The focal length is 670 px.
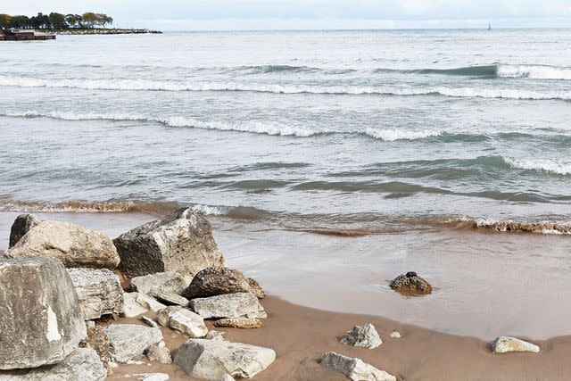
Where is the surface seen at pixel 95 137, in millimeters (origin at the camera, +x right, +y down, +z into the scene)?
(-4814, -1337, 16891)

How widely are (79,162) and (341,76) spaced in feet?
63.0

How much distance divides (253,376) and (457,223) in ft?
16.6

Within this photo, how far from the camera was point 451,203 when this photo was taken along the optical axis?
1007cm

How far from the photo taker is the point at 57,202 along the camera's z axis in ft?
36.0

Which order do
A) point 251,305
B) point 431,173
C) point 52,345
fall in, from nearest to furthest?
point 52,345 → point 251,305 → point 431,173

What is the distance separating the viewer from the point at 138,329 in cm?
518

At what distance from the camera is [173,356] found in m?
4.96

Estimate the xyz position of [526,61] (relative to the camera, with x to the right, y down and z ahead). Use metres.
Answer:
(13.00, -6.97, 35.84)

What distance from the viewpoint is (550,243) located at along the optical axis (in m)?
8.19

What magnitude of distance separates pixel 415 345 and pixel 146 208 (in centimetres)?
616

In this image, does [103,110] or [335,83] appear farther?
[335,83]

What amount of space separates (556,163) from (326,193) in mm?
4410

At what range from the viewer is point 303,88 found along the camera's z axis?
2673cm

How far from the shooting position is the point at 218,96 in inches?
992

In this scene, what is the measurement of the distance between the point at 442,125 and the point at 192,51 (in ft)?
151

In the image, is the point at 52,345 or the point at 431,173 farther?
the point at 431,173

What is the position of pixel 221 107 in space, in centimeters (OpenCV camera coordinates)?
(-209, -272, 2178)

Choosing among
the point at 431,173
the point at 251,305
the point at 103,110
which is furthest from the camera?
the point at 103,110

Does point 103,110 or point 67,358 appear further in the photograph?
point 103,110

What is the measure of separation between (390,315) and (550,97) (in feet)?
59.5

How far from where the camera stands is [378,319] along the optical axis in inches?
235

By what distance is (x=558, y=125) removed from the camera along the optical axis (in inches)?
644
